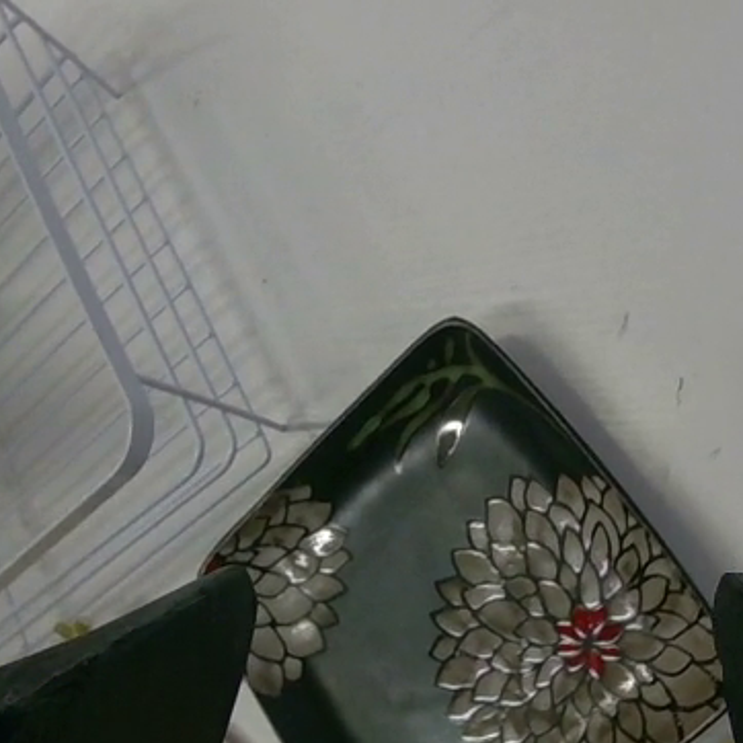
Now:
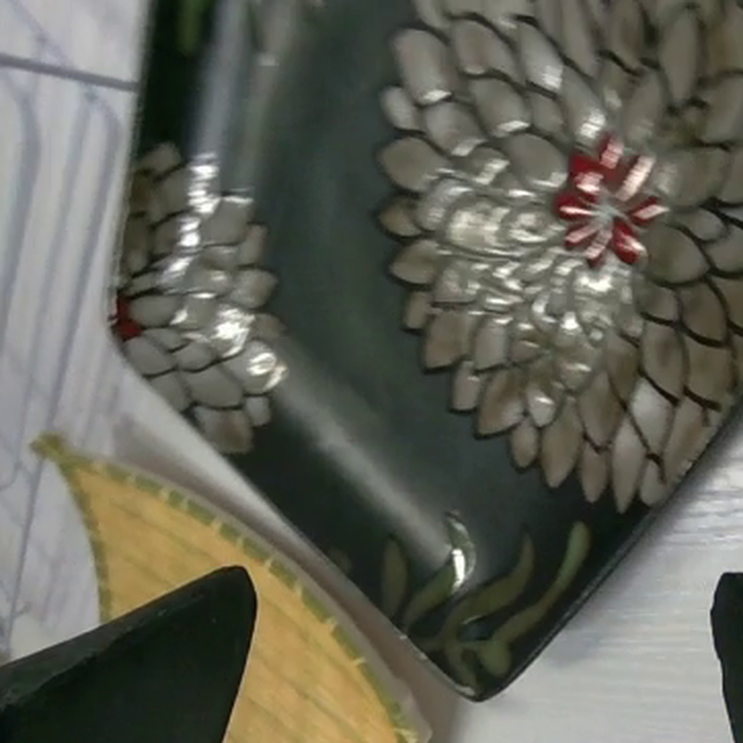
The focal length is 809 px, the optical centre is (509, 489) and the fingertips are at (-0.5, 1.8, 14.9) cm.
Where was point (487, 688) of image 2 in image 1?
out of view
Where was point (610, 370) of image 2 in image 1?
[564, 730]
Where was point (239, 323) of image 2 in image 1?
[301, 604]
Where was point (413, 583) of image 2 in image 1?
out of view
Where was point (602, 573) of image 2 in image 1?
out of view
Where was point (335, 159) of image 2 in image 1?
[421, 541]
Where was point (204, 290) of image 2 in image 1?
[284, 575]
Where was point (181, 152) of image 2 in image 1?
[312, 494]
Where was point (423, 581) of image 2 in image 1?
out of view
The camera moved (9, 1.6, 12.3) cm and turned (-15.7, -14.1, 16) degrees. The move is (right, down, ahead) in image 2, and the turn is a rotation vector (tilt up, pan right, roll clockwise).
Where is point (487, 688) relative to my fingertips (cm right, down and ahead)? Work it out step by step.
In image 1: out of view, so can't triangulate
Depth by eye: about 23.4 cm
Right of the camera = (x - centre x) * depth / focal length = (487 - 509) * 23.4 / 809 = -0.6 cm
Down from the camera = (y - centre y) * depth / focal length = (688 - 489) * 23.4 / 809 = 5.8 cm
Offset = (right, down, depth) - fingertips = (-0.6, 5.8, 23.4) - (-0.5, 1.8, 14.9) = (-0.1, 4.0, 8.5) cm
Would closing now pinch that exact spot? no
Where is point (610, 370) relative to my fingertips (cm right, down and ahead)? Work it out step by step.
In image 1: (564, 730)
Lens distortion: small
With the camera's turn undone = (564, 730) rotated by (15.7, 14.1, -16) degrees = (800, 457)
Disparity in x = 800 - 610 = 190 px
Pixels from centre = 800 - 509 = 291 px
Depth = (focal length * move right - pixels from centre * move ahead) / disparity = (809 * 9 - 291 * 12.3) / 190 = (7281 - 3579.3) / 190 = 3701.7 / 190 = 19.5 cm
Right of the camera = (x - centre x) * depth / focal length = (610 - 509) * 19.5 / 809 = 2.4 cm
Down from the camera = (y - centre y) * depth / focal length = (370 - 489) * 19.5 / 809 = -2.9 cm
Offset = (right, down, depth) - fingertips = (2.4, -2.9, 19.5) - (-0.5, 1.8, 14.9) = (2.9, -4.7, 4.6) cm
Would closing now pinch that exact spot? no
